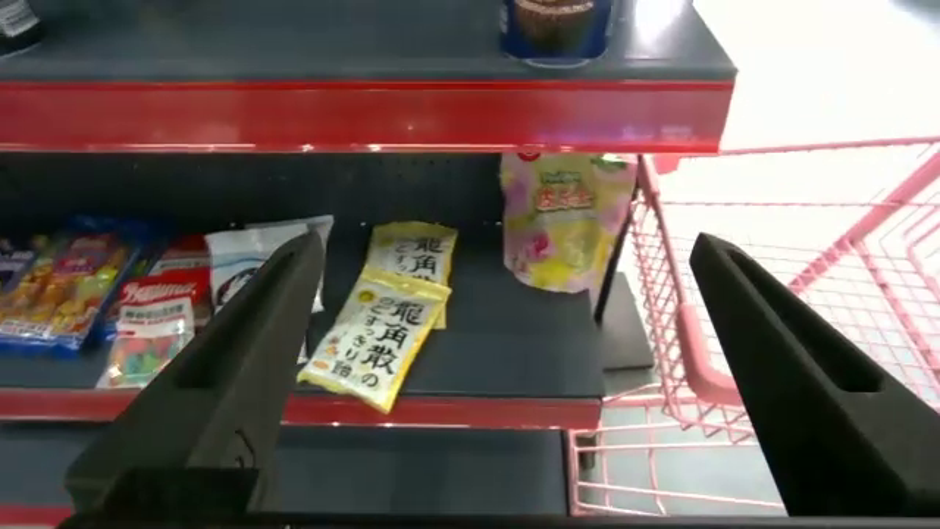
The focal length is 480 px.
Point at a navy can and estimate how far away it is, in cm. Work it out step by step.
Location: (555, 30)
Edge pixels: (501, 33), (610, 33)
Size in the image = 610 - 501 = 109 px
Real size ≈ 6.0 cm
Distance = focal length * real size / size in the image = 480 * 6.0 / 109 = 26.4 cm
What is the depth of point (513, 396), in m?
0.62
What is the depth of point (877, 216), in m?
0.65
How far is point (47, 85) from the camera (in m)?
0.28
